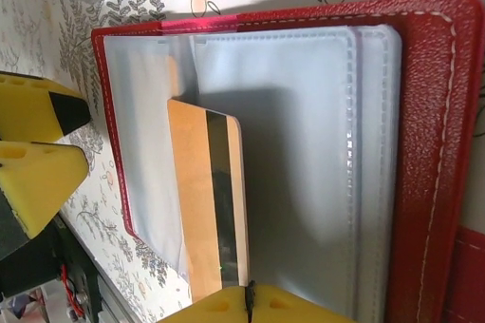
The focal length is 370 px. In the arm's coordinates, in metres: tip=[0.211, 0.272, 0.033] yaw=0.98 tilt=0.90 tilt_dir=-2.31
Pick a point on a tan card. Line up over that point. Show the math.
Tan card: at (194, 192)
Going straight down, the gripper lands at: (290, 280)
Error right in the image ≈ -0.029 m
Error up in the image ≈ 0.020 m
Image right, in the arm's axes = (cos(yaw), sin(yaw)) = (cos(0.98), sin(0.98)) = (0.557, 0.830)
Image up, in the arm's axes = (-sin(yaw), cos(yaw)) = (-0.830, 0.557)
Move = error right × image right + error up × image up = -0.029 × (0.557, 0.830) + 0.020 × (-0.830, 0.557) = (-0.033, -0.013) m
Goal = tip + move = (0.211, 0.272) + (-0.033, -0.013) = (0.178, 0.259) m
Distance to move = √((-0.033)² + (-0.013)²) = 0.035 m
Lined up to begin with (within 0.02 m)? 0.035 ≥ 0.02, so no
